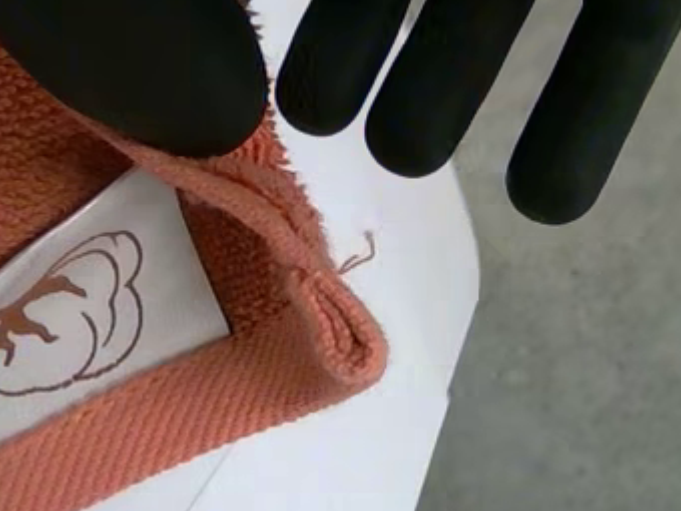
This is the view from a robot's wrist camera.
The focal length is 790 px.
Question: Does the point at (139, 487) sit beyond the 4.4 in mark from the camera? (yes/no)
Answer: Yes.

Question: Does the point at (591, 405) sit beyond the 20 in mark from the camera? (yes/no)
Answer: Yes.

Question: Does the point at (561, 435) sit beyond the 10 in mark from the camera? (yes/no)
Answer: Yes.

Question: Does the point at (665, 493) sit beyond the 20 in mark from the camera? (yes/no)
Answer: Yes.

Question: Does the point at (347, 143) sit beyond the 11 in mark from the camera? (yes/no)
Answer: Yes.

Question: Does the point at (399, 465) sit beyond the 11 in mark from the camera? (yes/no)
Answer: Yes.

